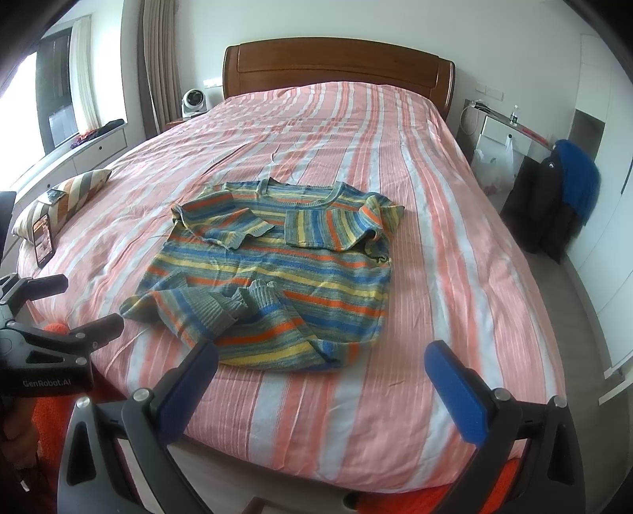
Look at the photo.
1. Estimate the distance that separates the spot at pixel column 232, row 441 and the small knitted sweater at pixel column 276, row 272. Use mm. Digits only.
231
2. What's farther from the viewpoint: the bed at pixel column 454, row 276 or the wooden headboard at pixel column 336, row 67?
wooden headboard
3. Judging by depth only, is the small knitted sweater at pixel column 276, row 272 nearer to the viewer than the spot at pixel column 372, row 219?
yes
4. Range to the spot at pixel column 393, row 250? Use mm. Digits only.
398
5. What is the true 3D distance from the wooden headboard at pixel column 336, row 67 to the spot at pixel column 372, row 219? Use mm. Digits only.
1659
